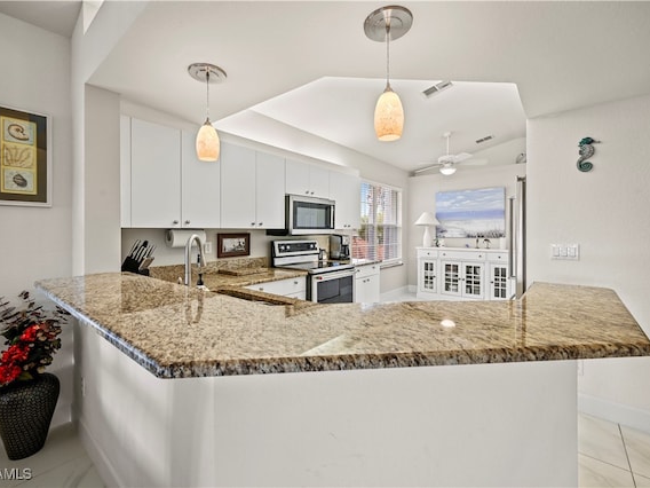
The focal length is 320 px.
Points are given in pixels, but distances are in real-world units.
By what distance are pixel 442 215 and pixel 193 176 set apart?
193 inches

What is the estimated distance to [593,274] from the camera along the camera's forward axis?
92.4 inches

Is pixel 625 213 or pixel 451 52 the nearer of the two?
pixel 451 52

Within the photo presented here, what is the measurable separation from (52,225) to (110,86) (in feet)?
3.22

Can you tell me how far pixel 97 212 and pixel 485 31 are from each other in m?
2.41

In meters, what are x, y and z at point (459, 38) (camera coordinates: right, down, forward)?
(0.65, -0.99, 1.55)

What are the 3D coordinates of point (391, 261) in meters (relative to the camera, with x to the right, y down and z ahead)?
(1.28, 0.34, 6.14)

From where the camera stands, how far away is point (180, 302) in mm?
1160

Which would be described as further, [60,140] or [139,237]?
[139,237]

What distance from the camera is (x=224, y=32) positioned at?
4.97 ft

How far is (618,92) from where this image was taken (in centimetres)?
212

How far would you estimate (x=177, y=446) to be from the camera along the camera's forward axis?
99 cm

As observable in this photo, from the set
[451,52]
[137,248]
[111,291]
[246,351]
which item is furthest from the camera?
[137,248]

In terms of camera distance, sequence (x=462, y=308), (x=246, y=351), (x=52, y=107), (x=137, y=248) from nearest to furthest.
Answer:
1. (x=246, y=351)
2. (x=462, y=308)
3. (x=52, y=107)
4. (x=137, y=248)

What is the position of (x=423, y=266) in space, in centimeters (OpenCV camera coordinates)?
(183, 41, 597)

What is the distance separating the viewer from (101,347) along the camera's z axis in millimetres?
1648

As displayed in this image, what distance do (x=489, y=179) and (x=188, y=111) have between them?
518cm

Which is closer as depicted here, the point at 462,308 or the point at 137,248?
the point at 462,308

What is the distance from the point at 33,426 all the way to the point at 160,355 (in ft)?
6.33

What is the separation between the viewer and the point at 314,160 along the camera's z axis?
419 centimetres

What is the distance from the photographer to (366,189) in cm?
549

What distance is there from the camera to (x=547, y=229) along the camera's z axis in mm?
2506

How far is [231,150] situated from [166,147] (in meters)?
0.63
